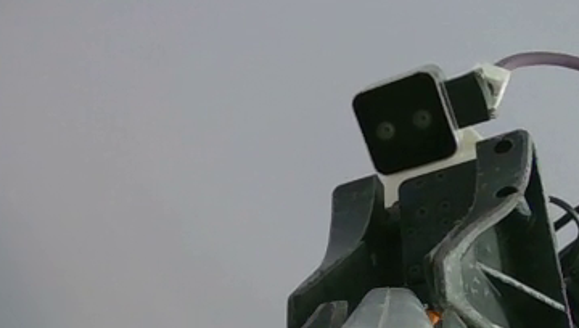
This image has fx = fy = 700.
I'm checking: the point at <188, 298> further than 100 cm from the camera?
no
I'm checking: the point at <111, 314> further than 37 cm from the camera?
yes
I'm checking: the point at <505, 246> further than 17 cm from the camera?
yes
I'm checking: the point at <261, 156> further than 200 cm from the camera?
no
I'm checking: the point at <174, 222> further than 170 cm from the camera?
no
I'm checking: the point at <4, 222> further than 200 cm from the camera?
no
